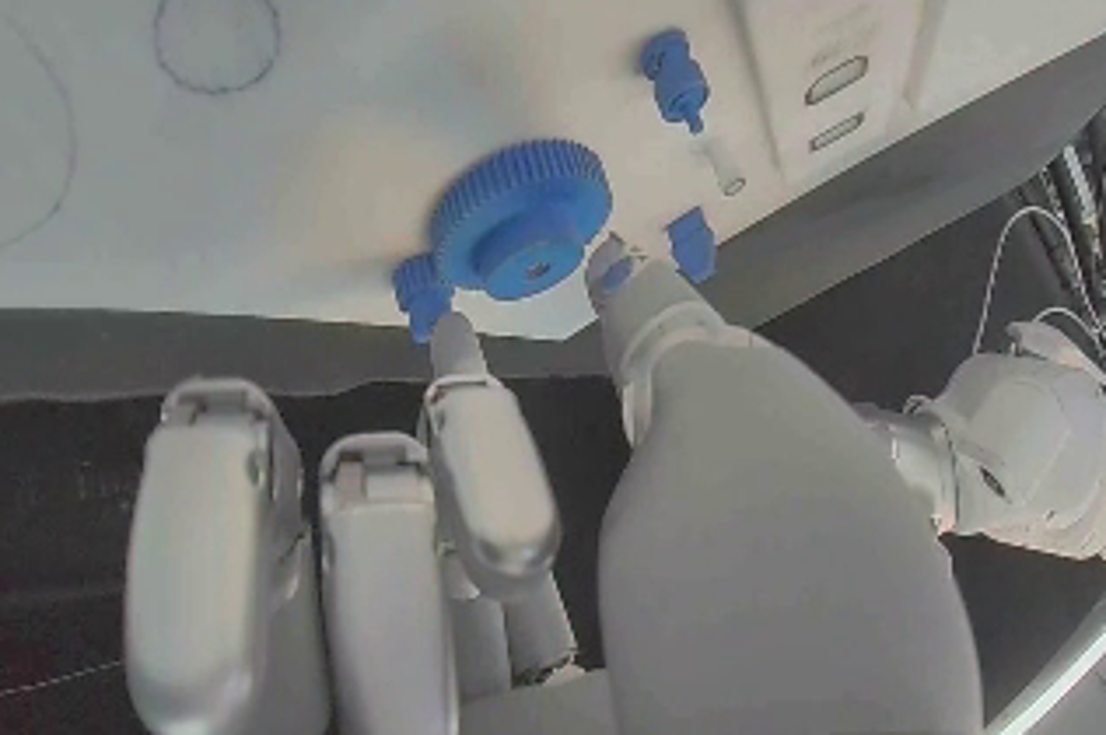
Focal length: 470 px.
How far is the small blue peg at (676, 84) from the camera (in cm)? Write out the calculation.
Real size ≈ 2.3 cm
Opposite edges: (655, 37), (698, 133)
Size in the image = √((698 - 655)² + (133 - 37)²) = 105 px
Depth = focal length × real size / size in the image = 470 × 2.3 / 105 = 10.3 cm
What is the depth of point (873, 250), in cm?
46.5
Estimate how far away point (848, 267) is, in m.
0.515
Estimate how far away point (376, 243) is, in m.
0.139
